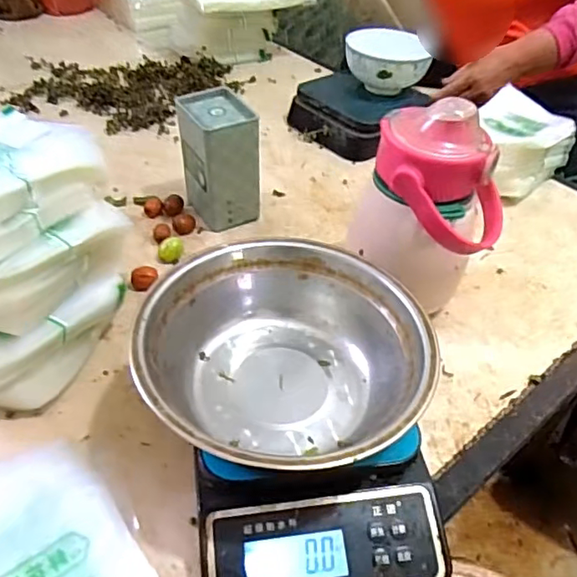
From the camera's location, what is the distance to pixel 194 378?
389 millimetres

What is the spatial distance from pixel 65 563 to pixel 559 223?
2.005ft

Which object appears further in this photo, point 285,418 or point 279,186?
point 279,186

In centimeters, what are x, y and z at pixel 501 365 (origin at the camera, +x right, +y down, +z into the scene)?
(18.7, 6.8, 49.6)

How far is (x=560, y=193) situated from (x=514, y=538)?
512 mm

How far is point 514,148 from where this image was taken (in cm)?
64.7

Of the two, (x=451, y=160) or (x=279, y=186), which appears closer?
(x=451, y=160)

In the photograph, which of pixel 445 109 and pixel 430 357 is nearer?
pixel 430 357

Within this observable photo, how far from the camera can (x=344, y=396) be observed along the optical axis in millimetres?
395

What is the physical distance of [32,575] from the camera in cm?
33.6

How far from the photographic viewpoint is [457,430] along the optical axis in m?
0.444

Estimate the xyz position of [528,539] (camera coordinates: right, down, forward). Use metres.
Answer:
(0.360, 0.376, 0.844)

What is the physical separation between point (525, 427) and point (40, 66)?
0.847 meters

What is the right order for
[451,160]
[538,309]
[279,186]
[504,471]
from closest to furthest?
[451,160] → [538,309] → [279,186] → [504,471]

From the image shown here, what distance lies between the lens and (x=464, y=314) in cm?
54.1

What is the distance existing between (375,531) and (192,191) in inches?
16.53

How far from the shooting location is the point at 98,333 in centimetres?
47.7

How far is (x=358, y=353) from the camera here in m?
0.415

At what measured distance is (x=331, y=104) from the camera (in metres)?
0.756

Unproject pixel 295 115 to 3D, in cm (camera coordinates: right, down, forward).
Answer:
(1.0, -24.2, 79.0)

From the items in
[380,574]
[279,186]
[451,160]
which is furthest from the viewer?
[279,186]

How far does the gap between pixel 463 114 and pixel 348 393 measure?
0.752ft

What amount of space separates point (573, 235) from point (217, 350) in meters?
0.464
